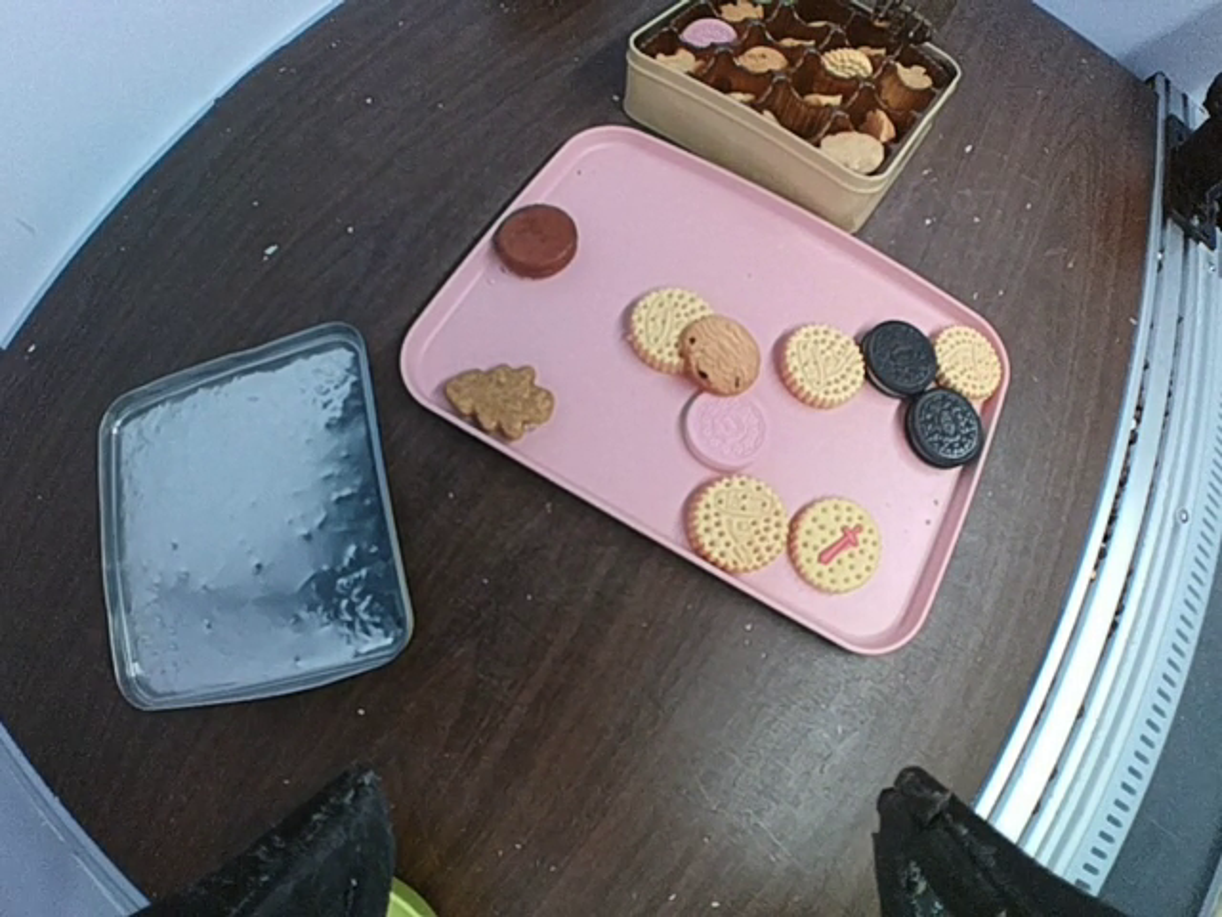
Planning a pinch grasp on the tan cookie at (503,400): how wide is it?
38 millimeters
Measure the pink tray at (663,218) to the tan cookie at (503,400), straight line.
150 millimeters
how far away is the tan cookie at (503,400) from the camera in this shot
314 millimeters
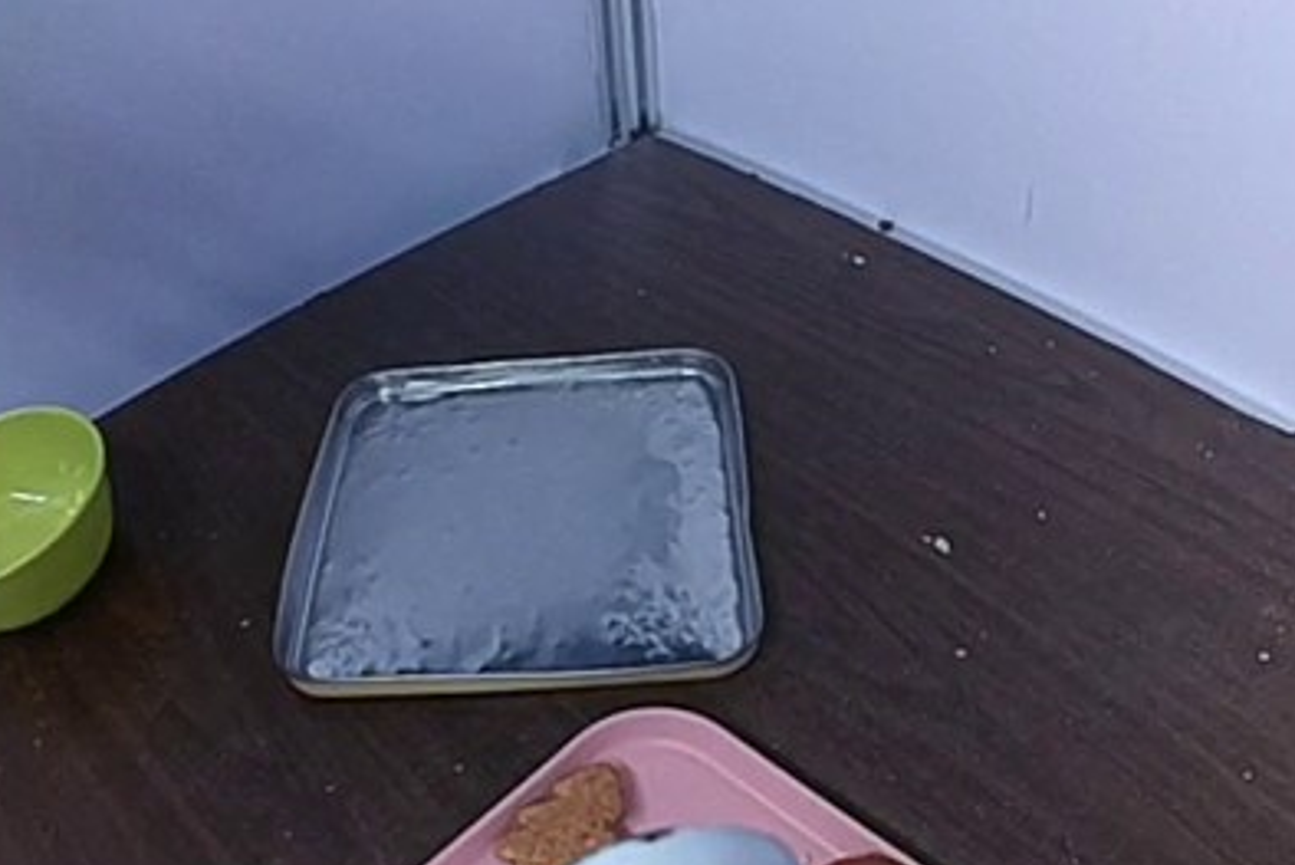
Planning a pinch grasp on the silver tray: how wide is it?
192 millimeters
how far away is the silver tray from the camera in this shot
455 millimeters
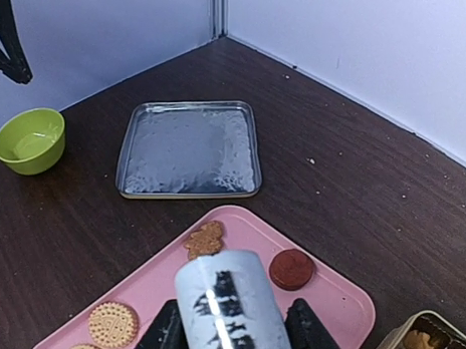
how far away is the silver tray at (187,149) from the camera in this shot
473 millimeters
